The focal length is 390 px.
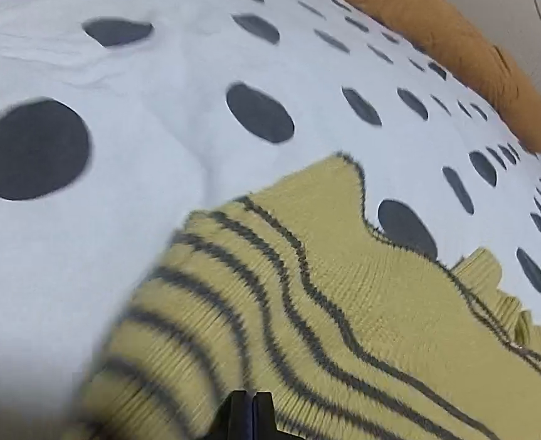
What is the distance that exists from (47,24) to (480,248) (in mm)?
392

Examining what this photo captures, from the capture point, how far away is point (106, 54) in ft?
0.733

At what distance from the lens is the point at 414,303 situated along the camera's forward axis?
19.9 centimetres

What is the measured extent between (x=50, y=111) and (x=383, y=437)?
22.2 cm

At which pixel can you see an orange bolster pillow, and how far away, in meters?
[447,44], 0.964 meters

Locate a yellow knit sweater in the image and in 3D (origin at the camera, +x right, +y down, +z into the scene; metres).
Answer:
(377, 319), at (0.053, 0.047, 0.179)

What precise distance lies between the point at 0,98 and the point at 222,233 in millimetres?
140

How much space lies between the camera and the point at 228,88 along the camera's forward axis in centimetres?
26.1

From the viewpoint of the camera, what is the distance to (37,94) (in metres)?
0.174

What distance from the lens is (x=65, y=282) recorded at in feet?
0.406

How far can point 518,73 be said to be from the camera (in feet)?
3.336

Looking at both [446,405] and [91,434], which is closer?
[91,434]

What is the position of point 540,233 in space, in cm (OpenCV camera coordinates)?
(42.5, -0.2, 50.4)

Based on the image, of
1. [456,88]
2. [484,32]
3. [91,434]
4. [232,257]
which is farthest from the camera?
[484,32]

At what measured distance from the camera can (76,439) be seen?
0.284ft

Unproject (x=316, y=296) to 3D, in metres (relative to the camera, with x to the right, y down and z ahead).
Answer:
(0.021, 0.034, 0.169)

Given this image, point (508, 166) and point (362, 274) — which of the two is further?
point (508, 166)

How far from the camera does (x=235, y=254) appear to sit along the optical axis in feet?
0.507

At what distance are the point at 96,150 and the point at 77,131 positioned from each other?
1.7 centimetres
